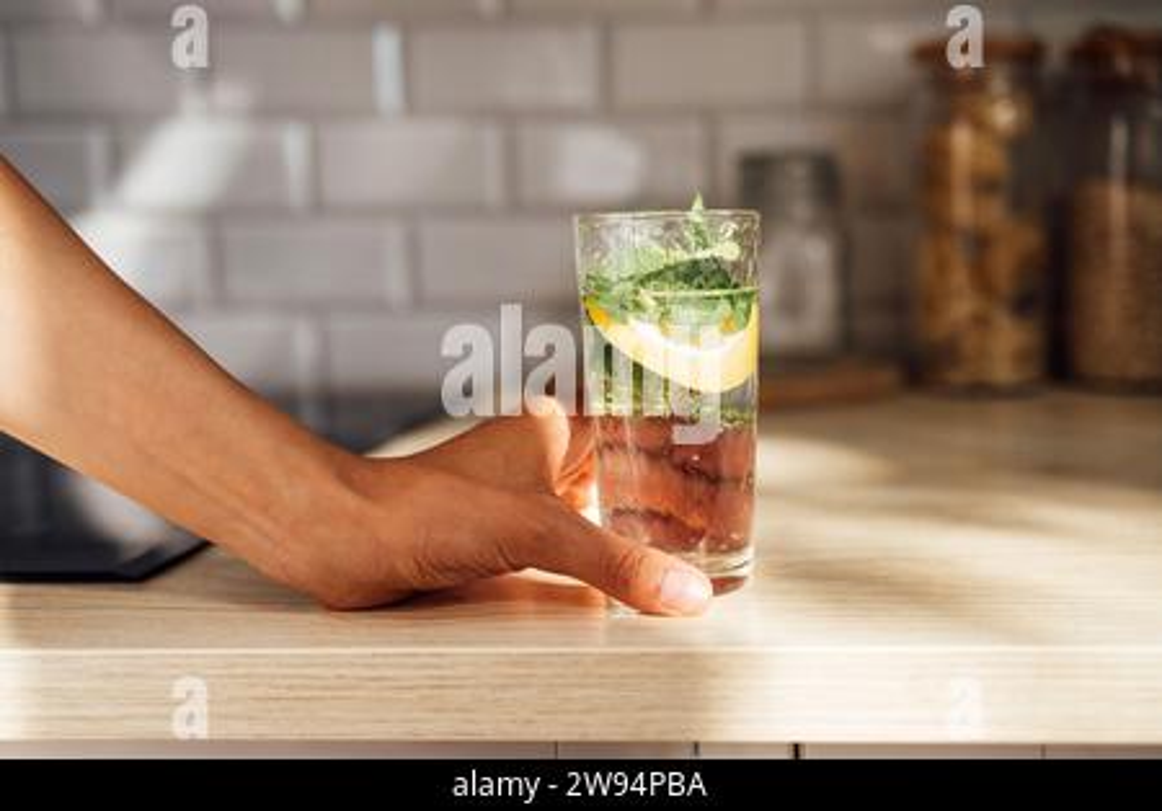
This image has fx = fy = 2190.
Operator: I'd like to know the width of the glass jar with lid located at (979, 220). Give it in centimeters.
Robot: Measured across, the glass jar with lid located at (979, 220) comes to 7.8cm.
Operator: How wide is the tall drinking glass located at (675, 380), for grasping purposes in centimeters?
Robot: The real-world width of the tall drinking glass located at (675, 380) is close to 6.1cm.
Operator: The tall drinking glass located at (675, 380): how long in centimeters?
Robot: The object referred to as the tall drinking glass located at (675, 380) is roughly 14.1cm long.
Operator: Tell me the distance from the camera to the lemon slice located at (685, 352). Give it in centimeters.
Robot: The lemon slice located at (685, 352) appears at a camera distance of 79.7cm.
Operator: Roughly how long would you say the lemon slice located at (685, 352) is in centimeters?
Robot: The length of the lemon slice located at (685, 352) is about 5.9cm.
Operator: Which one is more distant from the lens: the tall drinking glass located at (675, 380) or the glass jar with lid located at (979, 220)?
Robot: Of the tall drinking glass located at (675, 380) and the glass jar with lid located at (979, 220), the one with the larger depth is the glass jar with lid.
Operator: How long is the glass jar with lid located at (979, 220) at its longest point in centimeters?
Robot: Based on the photo, the length of the glass jar with lid located at (979, 220) is estimated at 22.0cm.
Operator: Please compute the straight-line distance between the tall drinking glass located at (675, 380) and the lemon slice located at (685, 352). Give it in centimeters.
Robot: The tall drinking glass located at (675, 380) and the lemon slice located at (685, 352) are 1.1cm apart.
